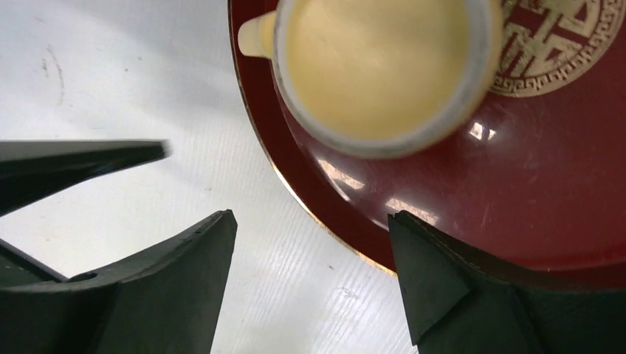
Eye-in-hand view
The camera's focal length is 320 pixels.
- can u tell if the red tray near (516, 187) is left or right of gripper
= right
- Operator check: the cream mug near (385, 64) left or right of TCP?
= right
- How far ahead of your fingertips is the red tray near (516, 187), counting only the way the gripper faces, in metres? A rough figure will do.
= 0.03
